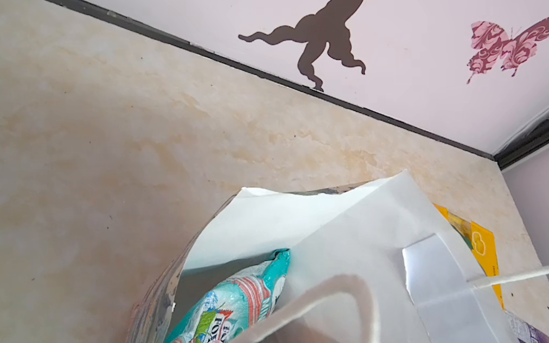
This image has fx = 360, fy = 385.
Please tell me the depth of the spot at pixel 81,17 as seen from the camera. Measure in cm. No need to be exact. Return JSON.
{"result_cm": 50}
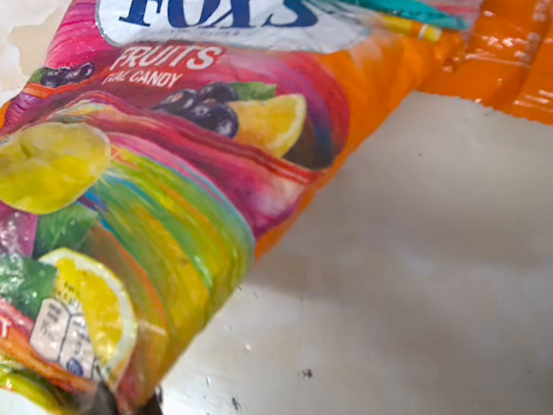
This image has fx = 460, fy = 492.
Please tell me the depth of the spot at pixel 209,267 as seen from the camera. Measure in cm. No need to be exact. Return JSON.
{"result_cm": 9}
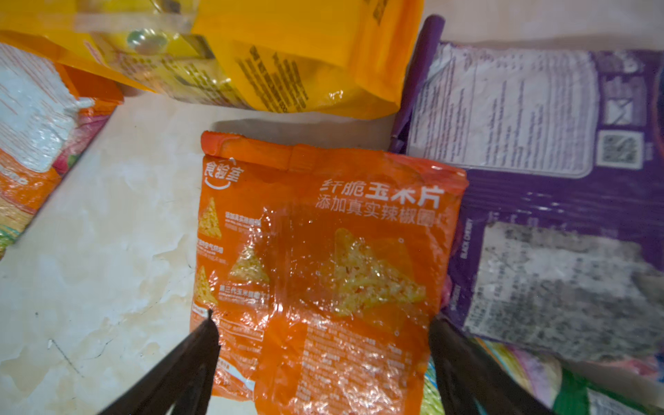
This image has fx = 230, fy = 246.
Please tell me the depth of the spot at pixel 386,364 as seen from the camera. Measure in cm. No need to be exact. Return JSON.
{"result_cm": 9}
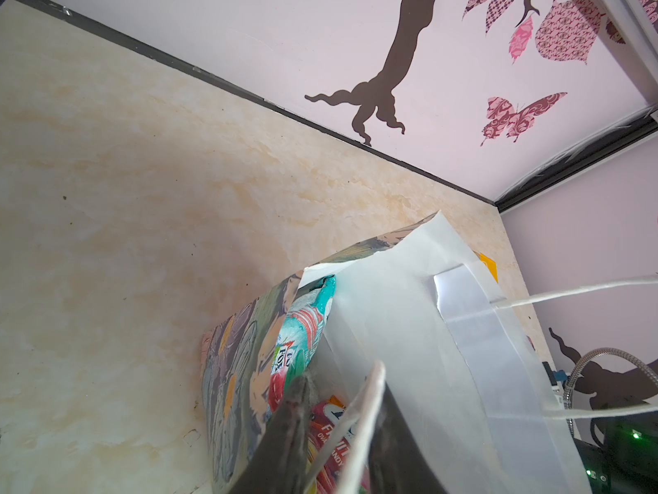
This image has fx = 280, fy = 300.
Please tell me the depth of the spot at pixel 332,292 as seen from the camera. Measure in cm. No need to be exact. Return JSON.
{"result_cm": 29}
